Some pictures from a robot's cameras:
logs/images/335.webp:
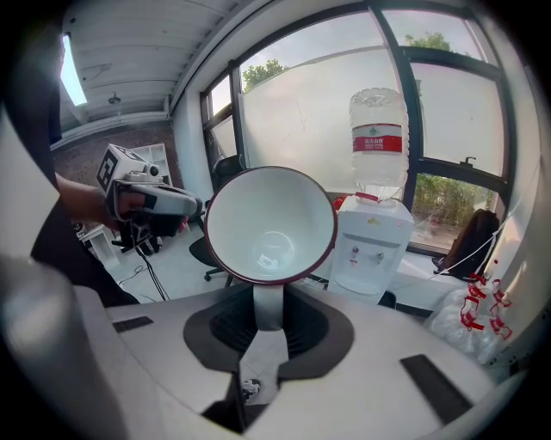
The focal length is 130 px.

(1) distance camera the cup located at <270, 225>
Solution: around 10.6 centimeters
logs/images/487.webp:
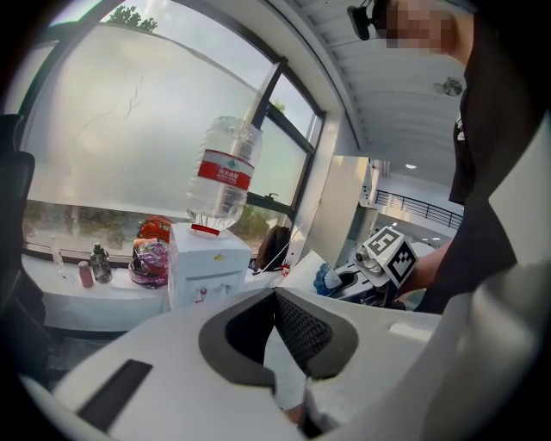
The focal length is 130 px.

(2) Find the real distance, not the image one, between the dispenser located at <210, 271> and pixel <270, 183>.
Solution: around 106.9 centimeters
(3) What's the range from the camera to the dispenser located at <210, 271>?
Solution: around 43.6 centimeters
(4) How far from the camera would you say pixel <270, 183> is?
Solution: around 132.2 centimeters
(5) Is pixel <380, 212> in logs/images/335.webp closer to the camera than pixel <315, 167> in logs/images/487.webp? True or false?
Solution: true
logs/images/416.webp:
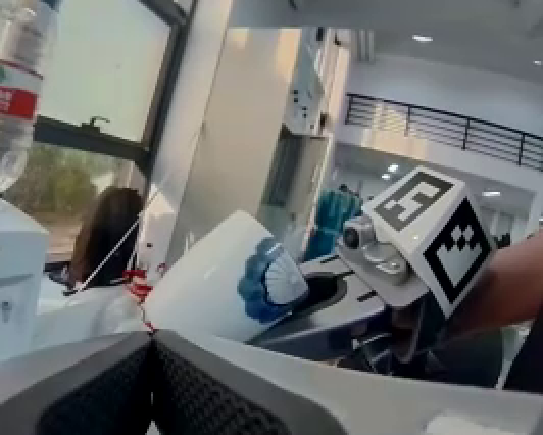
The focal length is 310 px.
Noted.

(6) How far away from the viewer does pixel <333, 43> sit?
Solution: around 661.9 centimeters
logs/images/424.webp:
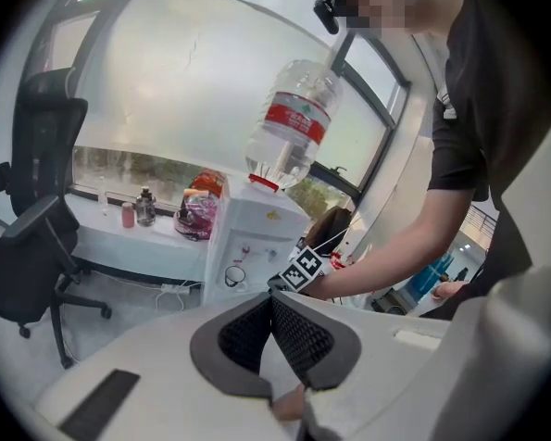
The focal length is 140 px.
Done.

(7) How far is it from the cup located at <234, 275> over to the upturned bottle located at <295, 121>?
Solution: around 60.9 centimeters
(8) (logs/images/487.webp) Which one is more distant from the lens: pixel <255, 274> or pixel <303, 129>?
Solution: pixel <303, 129>
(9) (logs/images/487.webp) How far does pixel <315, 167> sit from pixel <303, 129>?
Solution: around 55.5 centimeters
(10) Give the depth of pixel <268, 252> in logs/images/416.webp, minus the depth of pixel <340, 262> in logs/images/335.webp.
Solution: -40.6 centimeters
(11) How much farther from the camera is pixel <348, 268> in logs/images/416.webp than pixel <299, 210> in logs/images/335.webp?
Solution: 16.3 centimeters
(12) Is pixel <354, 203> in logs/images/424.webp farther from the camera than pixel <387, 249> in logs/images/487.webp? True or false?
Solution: true
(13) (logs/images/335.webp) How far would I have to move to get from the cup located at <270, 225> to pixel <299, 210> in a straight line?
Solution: around 2.6 centimeters
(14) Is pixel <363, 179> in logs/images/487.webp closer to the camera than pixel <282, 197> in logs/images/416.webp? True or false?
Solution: true
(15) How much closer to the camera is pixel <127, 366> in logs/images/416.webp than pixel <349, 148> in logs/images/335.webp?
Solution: 80.8 centimeters
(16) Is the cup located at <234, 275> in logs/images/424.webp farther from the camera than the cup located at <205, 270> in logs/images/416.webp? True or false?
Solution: true
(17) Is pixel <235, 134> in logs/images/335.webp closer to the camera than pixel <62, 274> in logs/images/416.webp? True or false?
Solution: false
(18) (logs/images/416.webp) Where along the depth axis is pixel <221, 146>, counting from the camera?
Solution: around 156.9 centimeters
